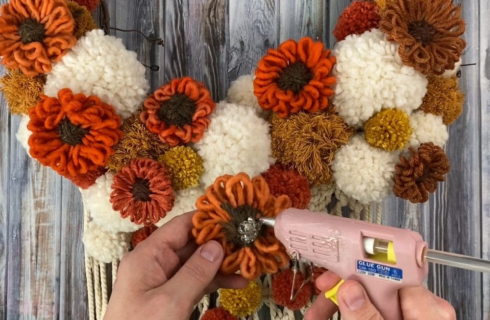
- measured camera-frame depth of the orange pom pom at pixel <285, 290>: 21.4 inches.
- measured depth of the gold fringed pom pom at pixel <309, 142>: 19.9 inches.
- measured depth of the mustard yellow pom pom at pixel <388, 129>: 19.6 inches.
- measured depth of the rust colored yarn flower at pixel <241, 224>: 17.8 inches.
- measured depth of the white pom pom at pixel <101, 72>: 19.5 inches.
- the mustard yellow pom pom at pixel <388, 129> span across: 1.6 inches.
